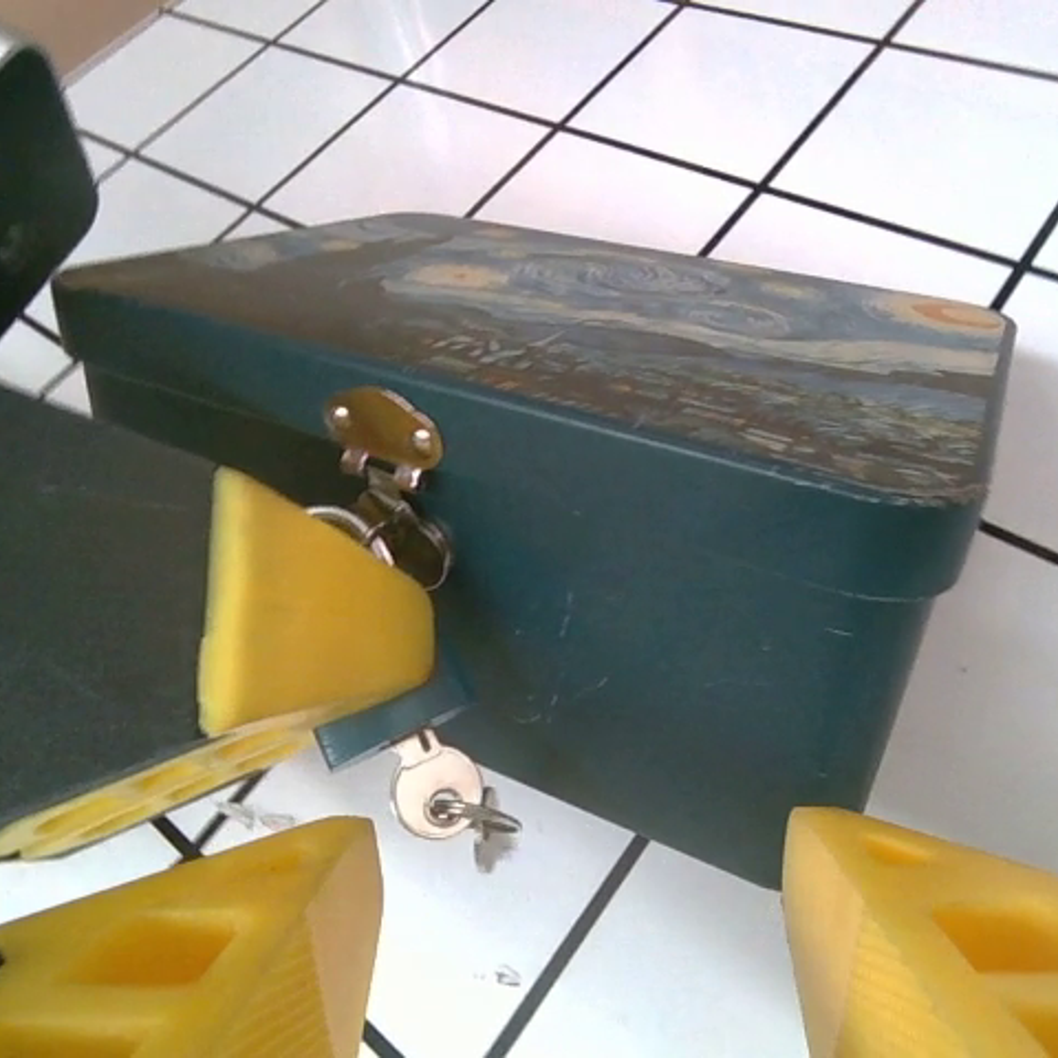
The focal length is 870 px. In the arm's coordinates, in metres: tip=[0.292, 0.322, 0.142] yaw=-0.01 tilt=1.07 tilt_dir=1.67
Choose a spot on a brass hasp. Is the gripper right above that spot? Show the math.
Brass hasp: pixel (382, 433)
Spot straight below the gripper: (693, 1000)
Offset right in the image ≈ -0.030 m
Offset up in the image ≈ 0.066 m
Image right, in the arm's axes = (cos(yaw), sin(yaw)) = (cos(-0.01), sin(-0.01)) = (1.000, -0.010)
Image up, in the arm's axes = (-sin(yaw), cos(yaw)) = (0.010, 1.000)
Move = offset right × image right + offset up × image up = -0.030 × (1.000, -0.010) + 0.066 × (0.010, 1.000) = (-0.029, 0.066) m
Goal = tip + move = (0.292, 0.322) + (-0.029, 0.066) = (0.263, 0.388) m
Length of the move = √((-0.029)² + 0.066²) = 0.072 m
Lined up (within 0.02 m)? 0.072 ≥ 0.02, so no
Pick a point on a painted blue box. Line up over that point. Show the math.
Painted blue box: pixel (739, 508)
Spot straight below the gripper: (693, 1000)
Offset right in the image ≈ 0.023 m
Offset up in the image ≈ 0.045 m
Image right, in the arm's axes = (cos(yaw), sin(yaw)) = (cos(-0.01), sin(-0.01)) = (1.000, -0.010)
Image up, in the arm's axes = (-sin(yaw), cos(yaw)) = (0.010, 1.000)
Move = offset right × image right + offset up × image up = 0.023 × (1.000, -0.010) + 0.045 × (0.010, 1.000) = (0.023, 0.045) m
Goal = tip + move = (0.292, 0.322) + (0.023, 0.045) = (0.315, 0.367) m
Length of the move = √(0.023² + 0.045²) = 0.051 m
Lined up already (within 0.02 m)? 0.051 ≥ 0.02, so no
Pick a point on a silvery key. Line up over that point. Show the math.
Silvery key: pixel (435, 796)
Spot straight below the gripper: (693, 1000)
Offset right in the image ≈ -0.028 m
Offset up in the image ≈ 0.019 m
Image right, in the arm's axes = (cos(yaw), sin(yaw)) = (cos(-0.01), sin(-0.01)) = (1.000, -0.010)
Image up, in the arm's axes = (-sin(yaw), cos(yaw)) = (0.010, 1.000)
Move = offset right × image right + offset up × image up = -0.028 × (1.000, -0.010) + 0.019 × (0.010, 1.000) = (-0.028, 0.019) m
Goal = tip + move = (0.292, 0.322) + (-0.028, 0.019) = (0.264, 0.341) m
Length of the move = √((-0.028)² + 0.019²) = 0.034 m
Lined up already (within 0.02 m)? 0.034 ≥ 0.02, so no
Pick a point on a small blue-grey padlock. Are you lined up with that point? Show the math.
Small blue-grey padlock: pixel (397, 724)
Spot straight below the gripper: (693, 1000)
Offset right in the image ≈ -0.031 m
Offset up in the image ≈ 0.027 m
Image right, in the arm's axes = (cos(yaw), sin(yaw)) = (cos(-0.01), sin(-0.01)) = (1.000, -0.010)
Image up, in the arm's axes = (-sin(yaw), cos(yaw)) = (0.010, 1.000)
Move = offset right × image right + offset up × image up = -0.031 × (1.000, -0.010) + 0.027 × (0.010, 1.000) = (-0.031, 0.027) m
Goal = tip + move = (0.292, 0.322) + (-0.031, 0.027) = (0.261, 0.349) m
Length of the move = √((-0.031)² + 0.027²) = 0.041 m
Lined up (within 0.02 m)? 0.041 ≥ 0.02, so no
